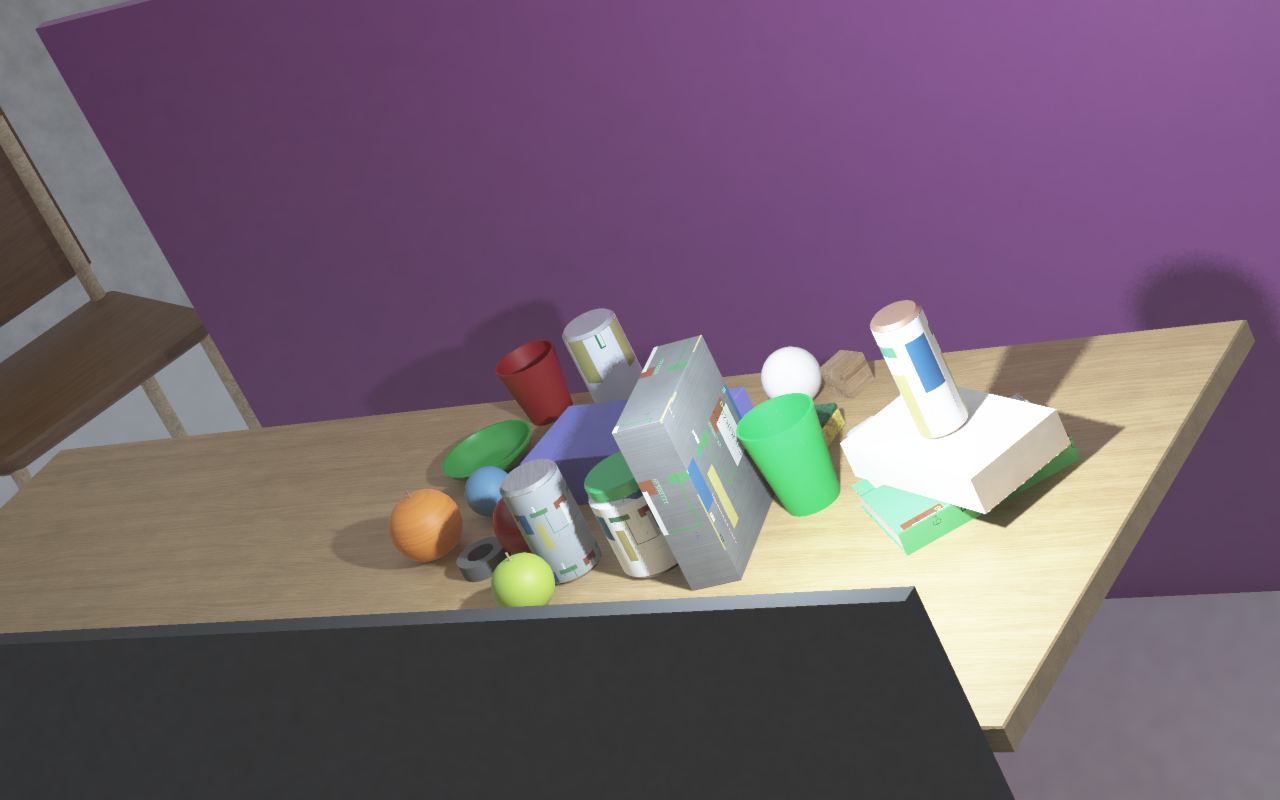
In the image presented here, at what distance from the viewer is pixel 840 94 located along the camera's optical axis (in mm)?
3460

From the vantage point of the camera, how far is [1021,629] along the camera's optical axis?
103.07 inches

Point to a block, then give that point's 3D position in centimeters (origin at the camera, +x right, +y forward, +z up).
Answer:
(846,374), at (22.3, 313.7, 2.8)

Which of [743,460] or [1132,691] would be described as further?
[1132,691]

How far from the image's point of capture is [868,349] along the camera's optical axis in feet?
12.076

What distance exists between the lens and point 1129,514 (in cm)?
270.8

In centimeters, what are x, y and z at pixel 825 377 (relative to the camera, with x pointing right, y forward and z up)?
(20.2, 316.1, 2.4)

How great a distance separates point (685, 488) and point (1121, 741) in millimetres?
856

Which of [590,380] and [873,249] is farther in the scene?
[873,249]

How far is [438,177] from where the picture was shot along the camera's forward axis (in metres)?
3.873

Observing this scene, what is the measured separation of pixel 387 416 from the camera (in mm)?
3653

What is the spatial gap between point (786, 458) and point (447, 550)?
48.2cm

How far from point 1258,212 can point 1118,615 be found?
649 mm

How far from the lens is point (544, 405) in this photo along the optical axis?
3411 millimetres

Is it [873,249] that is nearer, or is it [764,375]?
[764,375]

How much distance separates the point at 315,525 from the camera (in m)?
3.465

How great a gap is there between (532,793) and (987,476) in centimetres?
53.0

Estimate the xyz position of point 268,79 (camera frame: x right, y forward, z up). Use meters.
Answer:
(-0.502, 3.920, 0.433)
